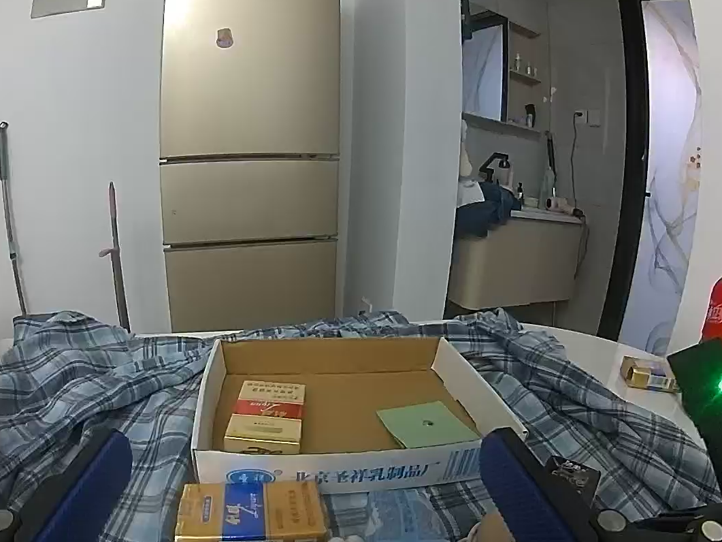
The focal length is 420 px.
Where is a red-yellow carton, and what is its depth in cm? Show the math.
Location: (267, 415)
Edges: (231, 414), (302, 421)
Size in the image = √((302 − 231)² + (421 − 414)²) = 71 px
Real size ≈ 5.5 cm
Distance = focal length × real size ÷ size in the image = 420 × 5.5 ÷ 71 = 32.5 cm
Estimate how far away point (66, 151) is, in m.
1.355
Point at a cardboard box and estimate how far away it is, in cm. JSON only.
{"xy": [335, 466], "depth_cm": 25.6}
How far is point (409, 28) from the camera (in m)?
1.162
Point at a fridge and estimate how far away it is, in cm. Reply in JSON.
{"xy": [250, 122], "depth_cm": 107.6}
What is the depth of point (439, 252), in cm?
147.6
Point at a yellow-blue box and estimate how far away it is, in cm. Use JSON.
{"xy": [251, 519], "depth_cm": 21.8}
